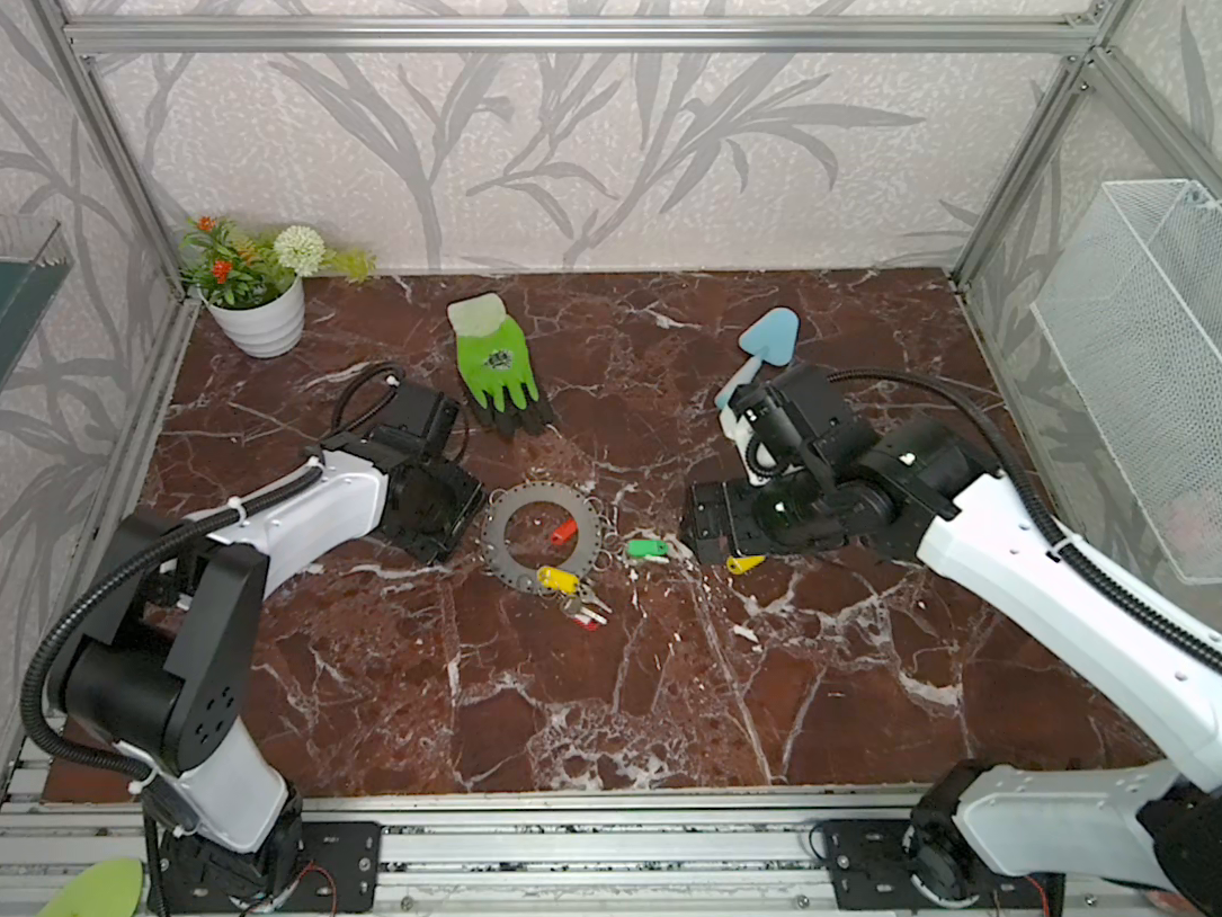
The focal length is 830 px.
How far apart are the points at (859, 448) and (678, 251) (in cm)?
69.3
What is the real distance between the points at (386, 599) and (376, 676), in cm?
8.3
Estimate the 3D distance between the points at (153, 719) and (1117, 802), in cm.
57.5
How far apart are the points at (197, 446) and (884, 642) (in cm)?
84.0
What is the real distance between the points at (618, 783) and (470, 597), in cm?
24.4
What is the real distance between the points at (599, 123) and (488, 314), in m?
0.302
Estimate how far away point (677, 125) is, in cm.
108.4
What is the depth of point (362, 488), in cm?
63.3
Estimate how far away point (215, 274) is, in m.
1.023
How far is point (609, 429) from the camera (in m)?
1.066
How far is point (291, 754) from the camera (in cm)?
82.3
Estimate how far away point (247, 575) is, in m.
0.473
